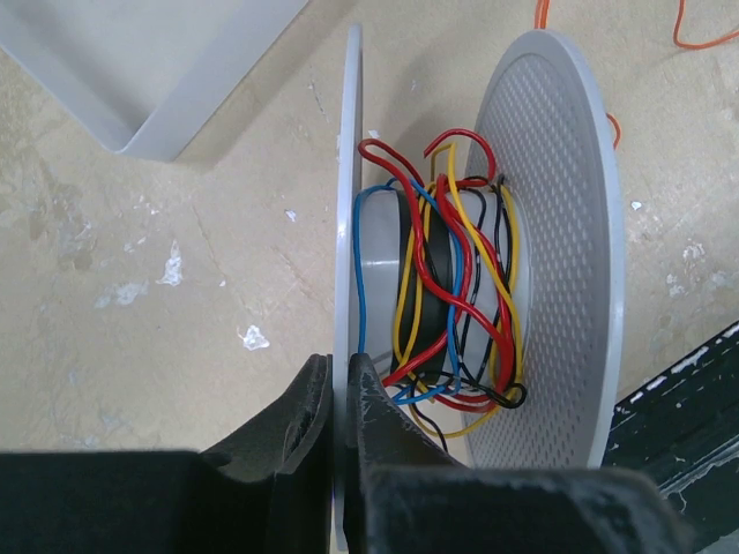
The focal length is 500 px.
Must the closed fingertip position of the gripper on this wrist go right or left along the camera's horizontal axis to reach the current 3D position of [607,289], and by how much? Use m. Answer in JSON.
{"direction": "right", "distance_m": 0.063}

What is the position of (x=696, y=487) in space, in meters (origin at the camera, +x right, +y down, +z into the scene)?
(0.210, 0.135, 0.313)

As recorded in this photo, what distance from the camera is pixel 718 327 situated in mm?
307

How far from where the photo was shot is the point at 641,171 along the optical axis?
29.7 cm

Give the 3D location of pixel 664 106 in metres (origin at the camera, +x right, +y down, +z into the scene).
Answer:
(0.174, -0.100, 0.291)

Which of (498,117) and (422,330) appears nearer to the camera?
(422,330)

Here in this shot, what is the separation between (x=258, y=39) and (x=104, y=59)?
10.4cm

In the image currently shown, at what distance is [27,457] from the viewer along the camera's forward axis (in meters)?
0.033

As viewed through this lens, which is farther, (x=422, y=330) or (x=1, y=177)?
(x=1, y=177)

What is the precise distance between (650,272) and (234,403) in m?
0.281

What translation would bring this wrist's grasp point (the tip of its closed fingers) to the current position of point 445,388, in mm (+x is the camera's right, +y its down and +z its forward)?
(35, 13, 29)

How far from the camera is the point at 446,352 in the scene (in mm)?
174

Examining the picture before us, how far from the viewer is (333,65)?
30.0cm

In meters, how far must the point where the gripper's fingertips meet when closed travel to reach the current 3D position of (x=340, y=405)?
0.040

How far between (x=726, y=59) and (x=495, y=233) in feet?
0.758

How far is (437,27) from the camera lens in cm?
29.3

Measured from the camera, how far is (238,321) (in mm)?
327

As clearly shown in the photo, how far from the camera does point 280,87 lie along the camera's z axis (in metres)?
0.304

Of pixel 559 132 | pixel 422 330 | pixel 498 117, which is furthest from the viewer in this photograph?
pixel 498 117

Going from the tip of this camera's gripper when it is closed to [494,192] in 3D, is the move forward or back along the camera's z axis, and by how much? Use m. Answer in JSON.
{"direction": "forward", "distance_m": 0.029}

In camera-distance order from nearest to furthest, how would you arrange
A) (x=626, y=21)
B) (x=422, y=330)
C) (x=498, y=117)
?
(x=422, y=330), (x=498, y=117), (x=626, y=21)

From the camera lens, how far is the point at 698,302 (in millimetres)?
306

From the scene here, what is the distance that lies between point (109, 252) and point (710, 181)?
1.245 feet

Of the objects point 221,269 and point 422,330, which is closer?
point 422,330

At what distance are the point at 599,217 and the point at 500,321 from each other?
0.055 m

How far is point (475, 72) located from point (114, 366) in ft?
0.991

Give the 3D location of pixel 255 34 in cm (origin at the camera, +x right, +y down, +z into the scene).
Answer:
(-6.3, -13.4, 27.4)
